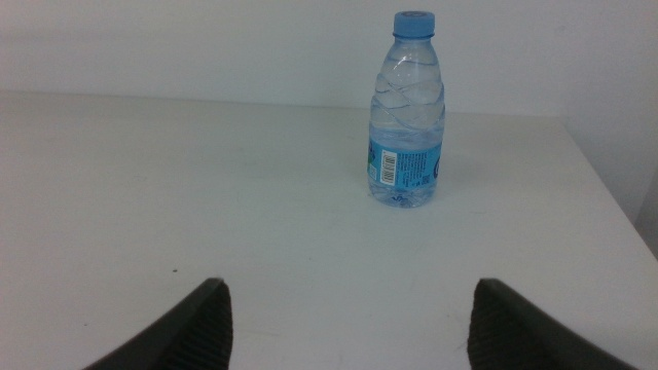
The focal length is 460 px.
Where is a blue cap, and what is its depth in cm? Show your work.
Pixel: (414, 22)
Endpoints: (394, 24), (434, 24)
Span in the image = 434 - 394 = 40 px
Actual span: about 3.0 cm
Depth = focal length * actual span / span in the image = 460 * 3.0 / 40 = 34.5 cm
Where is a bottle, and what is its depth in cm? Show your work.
Pixel: (407, 107)
Endpoints: (372, 106), (444, 112)
Span in the image = sqrt((444 - 372)^2 + (112 - 106)^2) = 72 px
Actual span: about 6.1 cm
Depth = focal length * actual span / span in the image = 460 * 6.1 / 72 = 39.0 cm
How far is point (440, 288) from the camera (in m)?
0.334
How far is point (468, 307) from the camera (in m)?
0.316
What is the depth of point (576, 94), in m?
0.593
